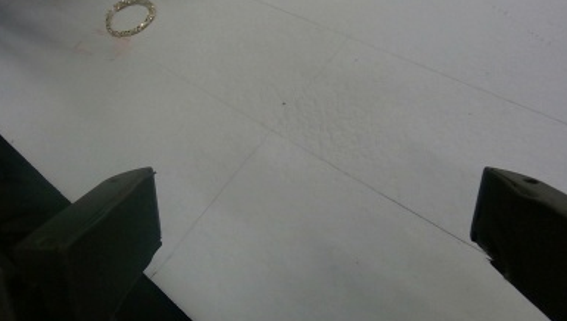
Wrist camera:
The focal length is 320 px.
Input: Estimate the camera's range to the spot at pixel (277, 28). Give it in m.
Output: 0.244 m
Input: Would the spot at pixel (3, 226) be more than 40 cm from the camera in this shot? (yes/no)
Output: no
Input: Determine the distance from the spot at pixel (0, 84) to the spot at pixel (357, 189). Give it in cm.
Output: 28.9 cm
